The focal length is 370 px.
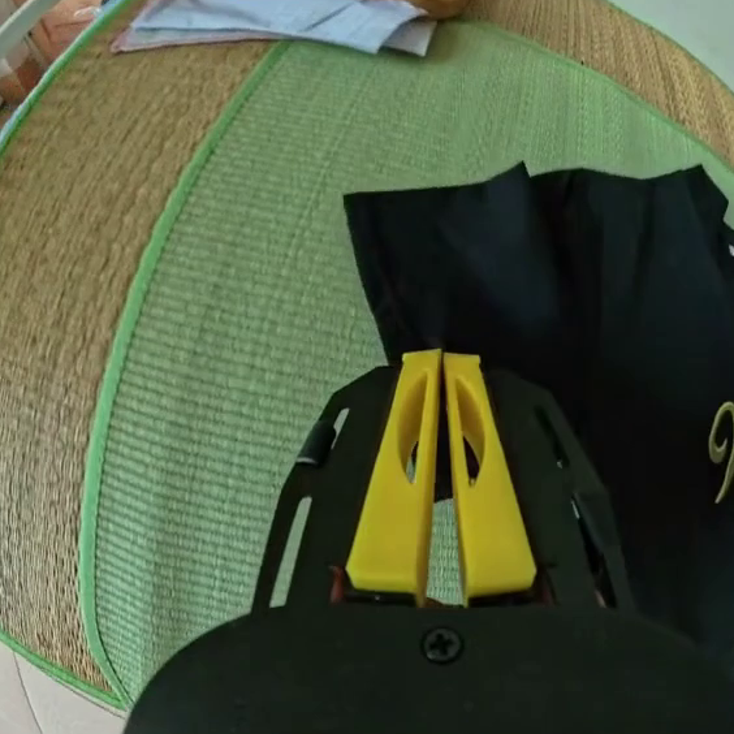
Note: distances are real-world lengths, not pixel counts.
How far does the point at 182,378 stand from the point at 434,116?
9.72 inches

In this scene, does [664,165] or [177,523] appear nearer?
[177,523]

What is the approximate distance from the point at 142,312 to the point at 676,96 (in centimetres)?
61.2

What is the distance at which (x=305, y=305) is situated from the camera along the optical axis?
20.9cm

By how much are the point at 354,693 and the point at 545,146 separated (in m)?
0.336

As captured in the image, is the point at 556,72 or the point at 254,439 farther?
the point at 556,72

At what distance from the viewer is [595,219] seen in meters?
0.228

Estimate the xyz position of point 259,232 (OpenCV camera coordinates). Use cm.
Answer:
(-6.7, -8.0, 21.2)

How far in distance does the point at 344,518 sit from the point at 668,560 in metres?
0.291

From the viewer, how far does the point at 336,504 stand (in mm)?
77

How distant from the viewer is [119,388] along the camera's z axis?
7.62 inches

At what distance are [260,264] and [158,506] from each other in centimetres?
15.0

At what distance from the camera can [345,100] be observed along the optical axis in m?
0.231

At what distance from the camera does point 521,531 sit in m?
0.065

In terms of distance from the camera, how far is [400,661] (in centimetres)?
4.4

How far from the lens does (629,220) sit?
23.0cm

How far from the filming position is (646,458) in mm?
206

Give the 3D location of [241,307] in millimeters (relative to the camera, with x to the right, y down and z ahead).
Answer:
(-72, -33, 205)

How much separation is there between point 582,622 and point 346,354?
6.96 inches

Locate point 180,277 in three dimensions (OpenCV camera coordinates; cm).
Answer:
(-11.3, -5.2, 20.4)

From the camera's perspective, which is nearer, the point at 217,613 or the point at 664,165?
the point at 217,613
